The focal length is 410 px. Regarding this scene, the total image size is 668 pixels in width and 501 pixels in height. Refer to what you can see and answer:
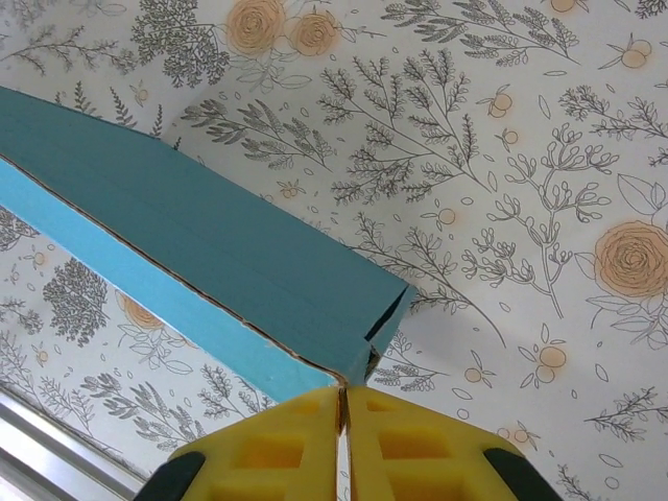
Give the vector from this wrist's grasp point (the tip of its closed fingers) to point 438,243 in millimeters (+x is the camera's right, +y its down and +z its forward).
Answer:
(56, -39, 138)

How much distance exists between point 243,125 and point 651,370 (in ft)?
0.875

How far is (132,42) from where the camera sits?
281 mm

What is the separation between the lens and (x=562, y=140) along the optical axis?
21.6 cm

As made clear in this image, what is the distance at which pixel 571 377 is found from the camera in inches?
8.42

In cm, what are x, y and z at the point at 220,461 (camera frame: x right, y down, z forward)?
(-1.7, 3.2, 6.1)

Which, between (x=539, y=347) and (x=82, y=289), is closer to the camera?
(x=539, y=347)

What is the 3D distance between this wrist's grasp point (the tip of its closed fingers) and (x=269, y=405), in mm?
177

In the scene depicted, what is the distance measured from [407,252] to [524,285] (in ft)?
0.215

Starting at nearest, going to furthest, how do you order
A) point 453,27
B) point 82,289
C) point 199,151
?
point 453,27, point 199,151, point 82,289

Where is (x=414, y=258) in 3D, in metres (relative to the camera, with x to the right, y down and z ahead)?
(0.045, 0.005, 0.234)

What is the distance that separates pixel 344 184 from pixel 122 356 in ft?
0.636

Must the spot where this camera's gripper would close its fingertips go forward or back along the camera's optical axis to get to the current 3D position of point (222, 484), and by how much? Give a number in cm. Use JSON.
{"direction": "back", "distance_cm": 3.7}

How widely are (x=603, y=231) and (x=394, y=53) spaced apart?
0.152m

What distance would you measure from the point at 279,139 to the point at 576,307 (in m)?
0.195

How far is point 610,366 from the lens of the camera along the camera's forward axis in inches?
8.25

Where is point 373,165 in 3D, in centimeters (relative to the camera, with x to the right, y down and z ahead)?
(2.1, -5.0, 24.0)

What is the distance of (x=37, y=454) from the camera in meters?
0.297

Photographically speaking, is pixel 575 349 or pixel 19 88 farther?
pixel 19 88

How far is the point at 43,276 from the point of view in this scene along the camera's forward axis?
0.977 feet

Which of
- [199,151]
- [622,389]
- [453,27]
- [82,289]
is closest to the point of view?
[622,389]

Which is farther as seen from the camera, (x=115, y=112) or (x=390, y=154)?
(x=115, y=112)

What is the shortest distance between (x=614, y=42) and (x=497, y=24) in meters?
0.060

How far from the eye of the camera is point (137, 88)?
280 mm

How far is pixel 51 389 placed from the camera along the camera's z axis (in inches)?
11.61

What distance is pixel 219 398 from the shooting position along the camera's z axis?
0.262 m

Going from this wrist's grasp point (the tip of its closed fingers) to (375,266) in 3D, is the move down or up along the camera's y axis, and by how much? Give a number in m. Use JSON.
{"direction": "up", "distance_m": 0.026}
